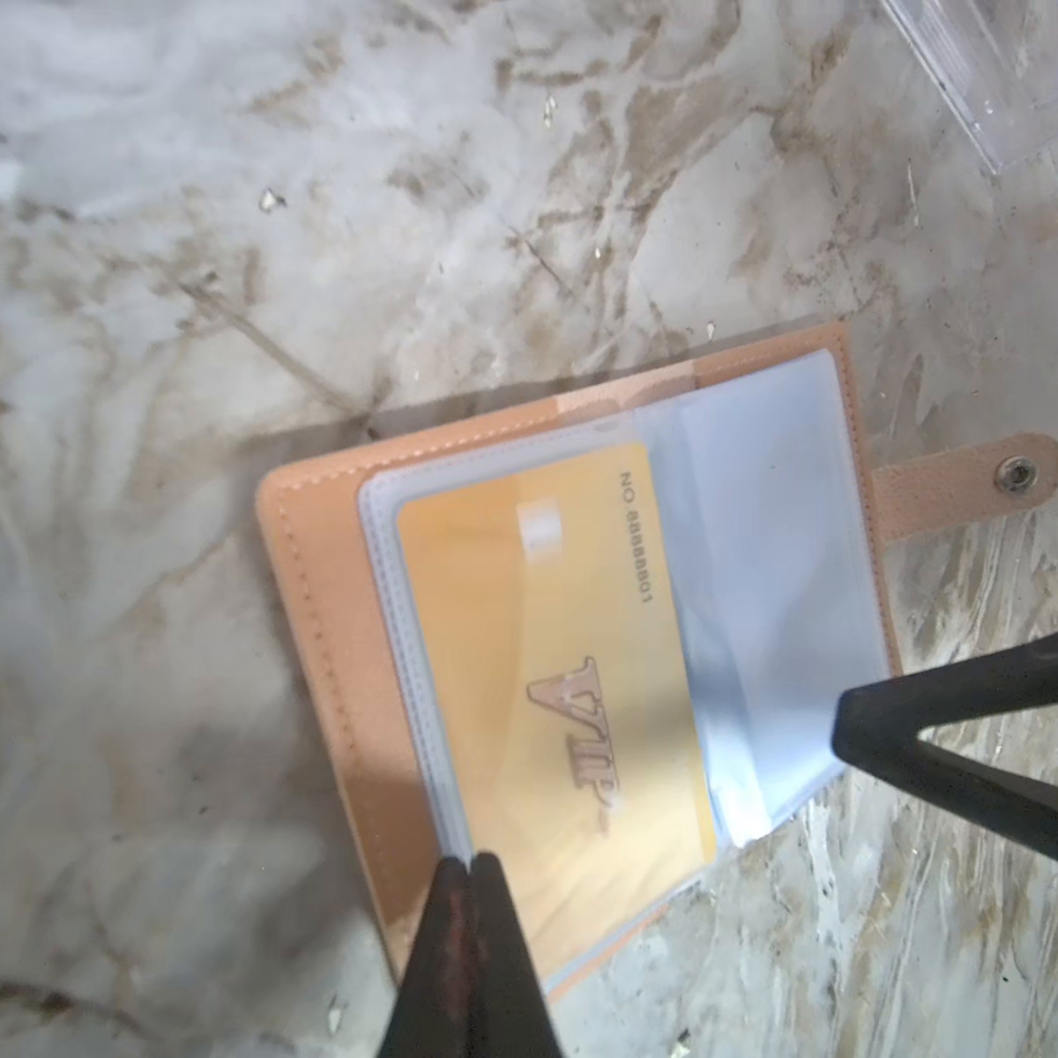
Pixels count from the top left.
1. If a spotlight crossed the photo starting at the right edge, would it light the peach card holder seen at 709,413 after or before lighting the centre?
Before
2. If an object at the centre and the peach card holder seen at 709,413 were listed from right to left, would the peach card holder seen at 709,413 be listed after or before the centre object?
Before
